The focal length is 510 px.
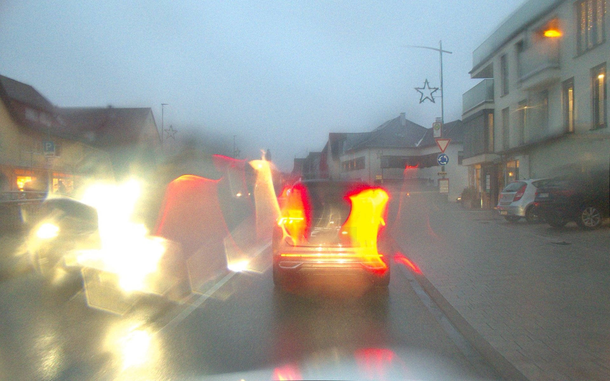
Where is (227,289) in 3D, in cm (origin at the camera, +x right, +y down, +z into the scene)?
(-124, 145, 770)

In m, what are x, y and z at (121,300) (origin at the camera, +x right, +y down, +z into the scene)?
(-2.73, 1.57, 7.45)

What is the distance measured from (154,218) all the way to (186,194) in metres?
2.57

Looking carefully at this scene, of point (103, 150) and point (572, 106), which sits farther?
point (103, 150)

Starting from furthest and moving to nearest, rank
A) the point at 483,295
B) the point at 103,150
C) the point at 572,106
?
the point at 103,150
the point at 572,106
the point at 483,295

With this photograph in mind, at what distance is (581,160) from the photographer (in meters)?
22.1

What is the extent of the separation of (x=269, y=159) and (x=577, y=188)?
18378 millimetres

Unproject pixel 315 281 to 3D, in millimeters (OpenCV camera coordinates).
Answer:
(83, 1246, 7126)

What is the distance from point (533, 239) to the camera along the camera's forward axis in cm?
1262

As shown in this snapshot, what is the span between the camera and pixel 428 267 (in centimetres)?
955

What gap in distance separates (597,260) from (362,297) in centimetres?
496

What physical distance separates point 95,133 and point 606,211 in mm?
67193

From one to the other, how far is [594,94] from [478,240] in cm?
1206

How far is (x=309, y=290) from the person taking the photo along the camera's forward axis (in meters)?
7.25

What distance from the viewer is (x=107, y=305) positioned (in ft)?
25.6

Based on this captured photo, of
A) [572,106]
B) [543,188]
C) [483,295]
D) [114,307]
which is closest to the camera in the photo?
[114,307]

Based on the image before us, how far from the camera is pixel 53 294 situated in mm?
7602

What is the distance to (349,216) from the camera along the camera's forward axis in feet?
23.6

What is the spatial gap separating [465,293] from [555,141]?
52.5 ft

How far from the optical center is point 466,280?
8.27 m

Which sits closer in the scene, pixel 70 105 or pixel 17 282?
pixel 17 282

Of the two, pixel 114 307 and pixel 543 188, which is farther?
pixel 543 188

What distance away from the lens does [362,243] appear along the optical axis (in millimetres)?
7149
